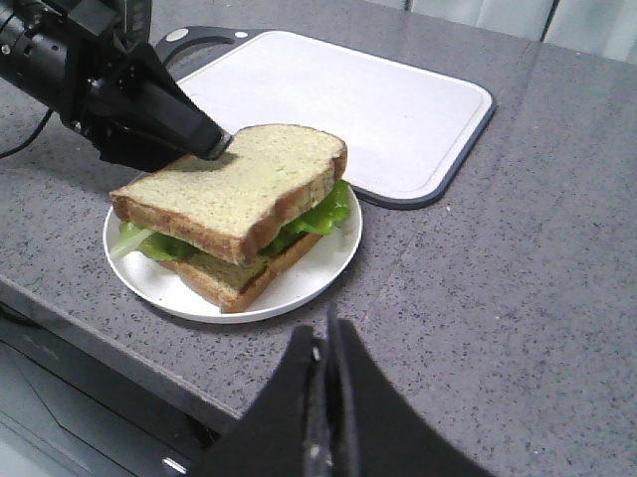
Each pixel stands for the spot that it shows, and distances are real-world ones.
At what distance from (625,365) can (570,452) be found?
0.08 m

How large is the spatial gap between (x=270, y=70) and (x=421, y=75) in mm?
172

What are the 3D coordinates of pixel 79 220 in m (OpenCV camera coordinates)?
(-0.180, -0.005, 0.376)

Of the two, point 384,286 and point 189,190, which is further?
point 384,286

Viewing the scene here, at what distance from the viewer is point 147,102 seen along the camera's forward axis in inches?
12.01

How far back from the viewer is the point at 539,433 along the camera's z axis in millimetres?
270

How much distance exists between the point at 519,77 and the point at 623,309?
13.46 inches

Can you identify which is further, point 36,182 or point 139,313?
point 36,182

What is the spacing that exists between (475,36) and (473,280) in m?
0.44

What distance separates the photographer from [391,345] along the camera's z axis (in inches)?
12.07

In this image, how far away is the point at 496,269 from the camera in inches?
14.06

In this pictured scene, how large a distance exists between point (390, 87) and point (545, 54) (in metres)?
0.24

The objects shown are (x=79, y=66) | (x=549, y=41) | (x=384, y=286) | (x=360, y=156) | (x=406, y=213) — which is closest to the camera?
(x=79, y=66)

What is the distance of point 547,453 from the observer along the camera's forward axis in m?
0.26

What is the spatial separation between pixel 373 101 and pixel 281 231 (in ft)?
0.81

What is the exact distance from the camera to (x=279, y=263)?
1.079 ft

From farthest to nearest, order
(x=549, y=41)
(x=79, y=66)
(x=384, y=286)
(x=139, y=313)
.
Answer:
(x=549, y=41) > (x=384, y=286) > (x=139, y=313) > (x=79, y=66)

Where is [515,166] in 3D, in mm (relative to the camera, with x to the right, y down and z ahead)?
(183, -56, 452)

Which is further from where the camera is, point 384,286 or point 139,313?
point 384,286

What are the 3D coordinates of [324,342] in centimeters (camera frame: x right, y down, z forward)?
(0.2, 2.6, 10.9)

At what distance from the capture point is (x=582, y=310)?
33.4cm

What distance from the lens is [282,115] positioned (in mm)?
486

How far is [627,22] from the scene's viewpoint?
1.987 feet
